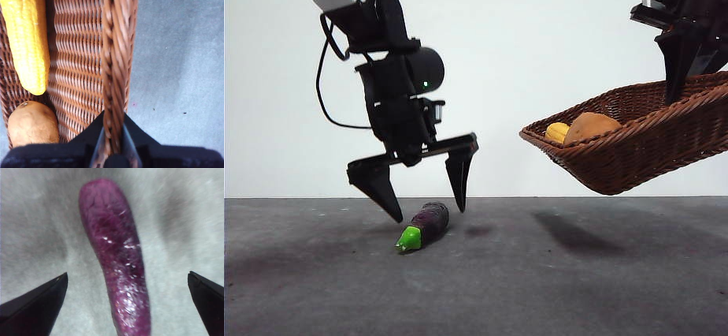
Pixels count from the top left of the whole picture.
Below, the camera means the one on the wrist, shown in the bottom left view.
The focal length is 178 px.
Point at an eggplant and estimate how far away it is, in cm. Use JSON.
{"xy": [118, 261], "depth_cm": 12.7}
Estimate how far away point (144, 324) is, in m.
0.14
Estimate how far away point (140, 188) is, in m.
0.16
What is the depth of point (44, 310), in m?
0.10
